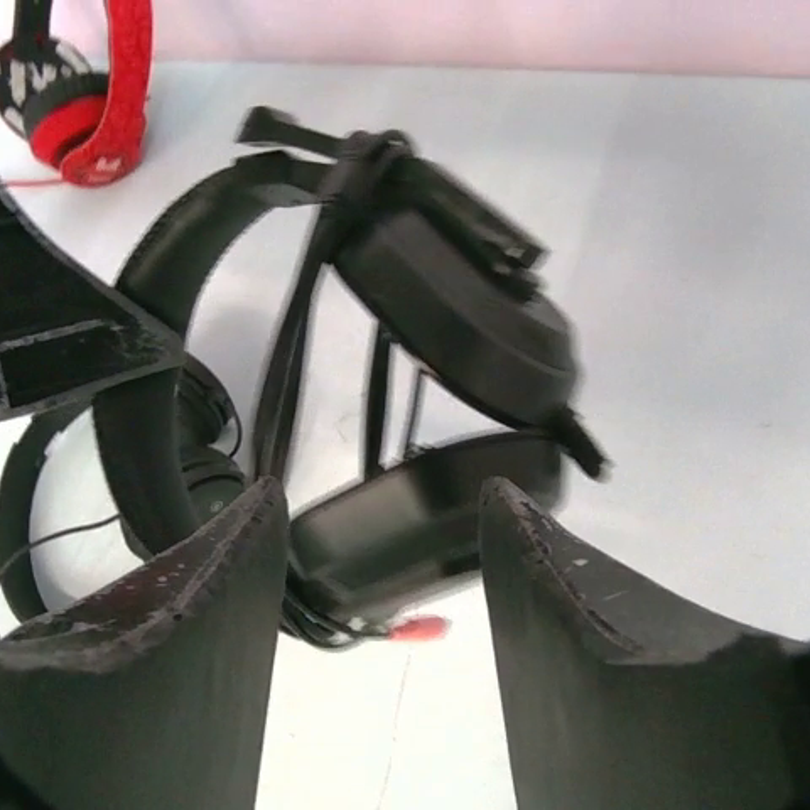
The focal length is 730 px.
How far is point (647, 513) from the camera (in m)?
0.338
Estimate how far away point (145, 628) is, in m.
0.076
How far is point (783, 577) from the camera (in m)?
0.308
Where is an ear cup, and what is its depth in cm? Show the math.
Position in the image: (63, 113)
Edge pixels: (45, 88), (89, 135)
Span in pixels = √((89 - 45)² + (135 - 88)²) = 64 px
Actual span ≈ 4.7 cm
Distance from the camera = focal length × actual span / span in pixels = 730 × 4.7 / 64 = 53.6 cm
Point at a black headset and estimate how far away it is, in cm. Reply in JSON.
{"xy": [429, 257], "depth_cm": 19.8}
